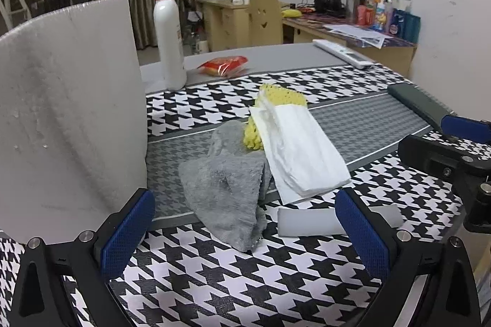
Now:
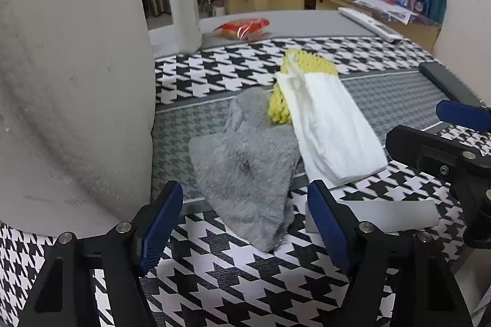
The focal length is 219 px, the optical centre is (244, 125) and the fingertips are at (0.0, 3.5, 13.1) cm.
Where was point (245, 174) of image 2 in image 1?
[224, 189]
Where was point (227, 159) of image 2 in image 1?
[210, 178]
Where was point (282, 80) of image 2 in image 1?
[255, 113]
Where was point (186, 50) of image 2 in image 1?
[172, 87]
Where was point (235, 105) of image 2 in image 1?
[216, 135]
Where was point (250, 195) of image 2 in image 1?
[229, 206]
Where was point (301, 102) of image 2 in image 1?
[270, 130]
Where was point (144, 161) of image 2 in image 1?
[141, 183]
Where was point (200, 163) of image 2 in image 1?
[188, 182]
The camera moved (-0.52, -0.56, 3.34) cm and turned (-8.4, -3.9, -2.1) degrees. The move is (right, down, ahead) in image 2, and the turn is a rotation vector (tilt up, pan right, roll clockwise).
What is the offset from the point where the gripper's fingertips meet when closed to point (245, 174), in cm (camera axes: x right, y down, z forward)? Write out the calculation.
Same point in image 1: (224, 189)
Lens distortion: small
Without the rotation = (224, 189) rotated by (8.4, 3.9, 2.1) degrees = (238, 155)
Parallax in y = 155 − 174 = -19 px
Pixels from centre = 155 − 125 = 30 px
Depth = (focal length × move down − pixels from centre × move ahead) / parallax = (219 × (-0.56) − 30 × 3.34) / (-19) = (-122.64 − 100.2) / (-19) = -222.84 / (-19) = 11.7 cm
Right of the camera = (x − centre x) × depth / focal length = (245 − 244) × 11.7 / 219 = 0.1 cm
Down from the camera = (y − centre y) × depth / focal length = (174 − 125) × 11.7 / 219 = 2.6 cm
From the fingertips = (right, down, depth) − fingertips = (0.1, 2.6, 11.7) − (0.0, 3.5, 13.1) = (0.1, -0.9, -1.4) cm
Between the fingers? maybe
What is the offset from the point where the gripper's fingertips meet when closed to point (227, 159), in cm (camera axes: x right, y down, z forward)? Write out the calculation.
Same point in image 1: (210, 178)
Lens distortion: small
Without the rotation = (210, 178) rotated by (8.4, 3.9, 2.1) degrees = (224, 144)
Parallax in y = 144 − 159 = -15 px
Pixels from centre = 144 − 125 = 19 px
Depth = (focal length × move down − pixels from centre × move ahead) / parallax = (219 × (-0.56) − 19 × 3.34) / (-15) = (-122.64 − 63.46) / (-15) = -186.1 / (-15) = 12.4 cm
Right of the camera = (x − centre x) × depth / focal length = (227 − 244) × 12.4 / 219 = -1.0 cm
Down from the camera = (y − centre y) × depth / focal length = (159 − 125) × 12.4 / 219 = 1.9 cm
From the fingertips = (right, down, depth) − fingertips = (-1.0, 1.9, 12.4) − (0.0, 3.5, 13.1) = (-1.0, -1.6, -0.7) cm
Between the fingers? maybe
